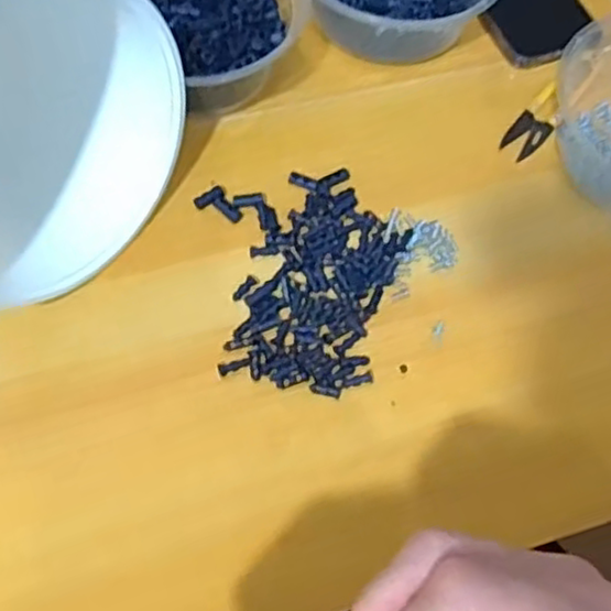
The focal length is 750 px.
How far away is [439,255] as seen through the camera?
1.465 ft

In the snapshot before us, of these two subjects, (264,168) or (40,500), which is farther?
(264,168)

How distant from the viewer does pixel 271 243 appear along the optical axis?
44.3 cm

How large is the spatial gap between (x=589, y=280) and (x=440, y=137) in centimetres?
13.1

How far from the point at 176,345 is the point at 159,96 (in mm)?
136

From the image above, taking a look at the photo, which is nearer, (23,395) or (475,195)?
(23,395)

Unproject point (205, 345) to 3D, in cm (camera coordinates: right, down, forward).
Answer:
(-5.5, 2.2, 41.5)

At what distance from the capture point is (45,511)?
38.1cm

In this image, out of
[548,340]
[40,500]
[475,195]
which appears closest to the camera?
[40,500]

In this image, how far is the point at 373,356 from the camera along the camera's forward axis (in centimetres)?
41.9

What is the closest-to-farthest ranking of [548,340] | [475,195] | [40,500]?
[40,500]
[548,340]
[475,195]

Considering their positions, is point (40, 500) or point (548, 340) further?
point (548, 340)

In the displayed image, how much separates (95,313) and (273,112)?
0.571 ft

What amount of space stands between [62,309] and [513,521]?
268mm

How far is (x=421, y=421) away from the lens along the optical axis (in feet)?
1.321

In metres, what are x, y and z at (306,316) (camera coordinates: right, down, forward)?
(0.000, 0.006, 0.423)

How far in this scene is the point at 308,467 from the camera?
38.8 centimetres

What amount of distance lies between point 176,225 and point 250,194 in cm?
4.9

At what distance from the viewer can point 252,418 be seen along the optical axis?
396mm

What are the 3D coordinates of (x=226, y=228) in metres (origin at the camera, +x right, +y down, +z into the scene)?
(-0.047, -0.046, 0.446)

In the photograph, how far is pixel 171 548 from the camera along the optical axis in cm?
37.2

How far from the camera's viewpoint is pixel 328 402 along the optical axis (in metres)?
0.403

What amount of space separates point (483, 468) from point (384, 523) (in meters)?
0.060
